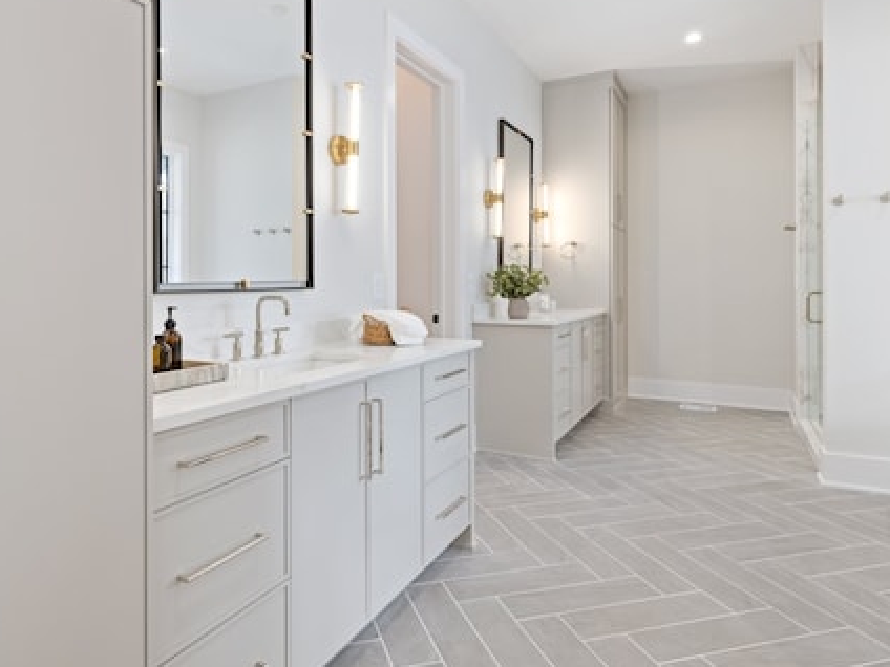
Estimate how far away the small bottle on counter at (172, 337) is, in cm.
175.0
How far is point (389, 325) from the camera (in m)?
2.748
